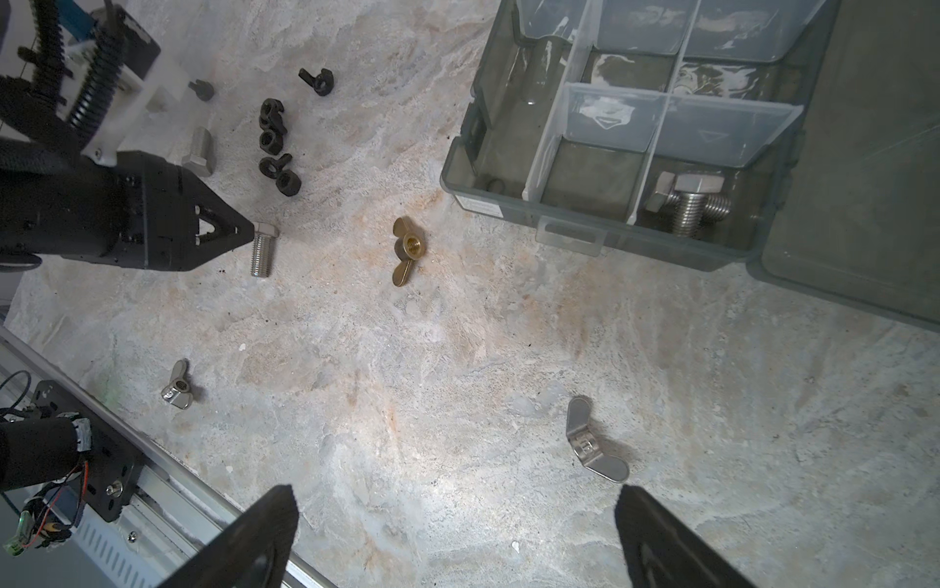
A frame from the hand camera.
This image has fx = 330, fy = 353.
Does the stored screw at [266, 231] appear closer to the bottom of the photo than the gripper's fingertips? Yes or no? no
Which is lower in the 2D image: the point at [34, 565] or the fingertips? the point at [34, 565]
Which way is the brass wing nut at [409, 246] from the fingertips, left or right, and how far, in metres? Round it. 0.04 m left
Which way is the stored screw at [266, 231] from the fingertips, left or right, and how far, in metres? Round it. 0.19 m left
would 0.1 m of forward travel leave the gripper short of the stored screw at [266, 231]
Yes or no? yes
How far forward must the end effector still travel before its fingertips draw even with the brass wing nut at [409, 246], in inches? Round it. roughly 8 in
